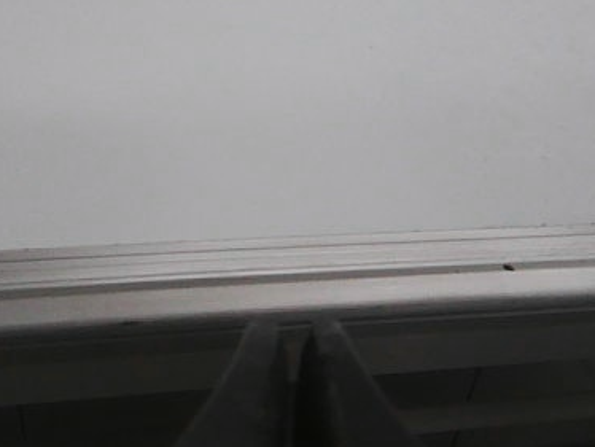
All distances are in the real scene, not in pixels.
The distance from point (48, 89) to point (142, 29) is 2.6 cm.
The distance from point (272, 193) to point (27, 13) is 7.2 cm.
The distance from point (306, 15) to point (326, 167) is 3.9 cm.
